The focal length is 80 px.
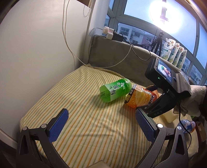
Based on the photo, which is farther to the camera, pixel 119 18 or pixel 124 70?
pixel 119 18

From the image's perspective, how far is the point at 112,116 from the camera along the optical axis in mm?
223

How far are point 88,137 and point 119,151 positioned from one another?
0.082 metres

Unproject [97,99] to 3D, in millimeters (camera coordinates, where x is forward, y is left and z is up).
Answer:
(270, 16, -46)

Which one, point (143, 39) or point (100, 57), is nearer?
point (100, 57)

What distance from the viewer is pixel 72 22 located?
266 millimetres

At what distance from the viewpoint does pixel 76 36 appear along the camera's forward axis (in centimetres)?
35.1

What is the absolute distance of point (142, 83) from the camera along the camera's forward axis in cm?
46.1

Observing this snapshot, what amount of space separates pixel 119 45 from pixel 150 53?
19.1cm

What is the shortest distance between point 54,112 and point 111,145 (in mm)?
173

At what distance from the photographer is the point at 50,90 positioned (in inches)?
9.98

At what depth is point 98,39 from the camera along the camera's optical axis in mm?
422

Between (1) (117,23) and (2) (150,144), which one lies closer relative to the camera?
(2) (150,144)

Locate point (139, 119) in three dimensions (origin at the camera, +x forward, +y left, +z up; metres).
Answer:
(0.090, -0.049, -0.044)

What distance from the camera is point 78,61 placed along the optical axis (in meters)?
0.489

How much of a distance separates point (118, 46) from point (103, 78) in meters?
0.209

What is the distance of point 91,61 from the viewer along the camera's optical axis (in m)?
0.504

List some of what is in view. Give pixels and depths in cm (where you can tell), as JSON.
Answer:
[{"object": "orange cup", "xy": [139, 97], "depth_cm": 22.6}, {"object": "white bottle", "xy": [169, 115]}, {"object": "white wall", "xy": [38, 45]}, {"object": "small blue bottle", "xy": [187, 126]}, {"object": "green cup", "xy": [115, 89], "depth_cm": 24.6}]
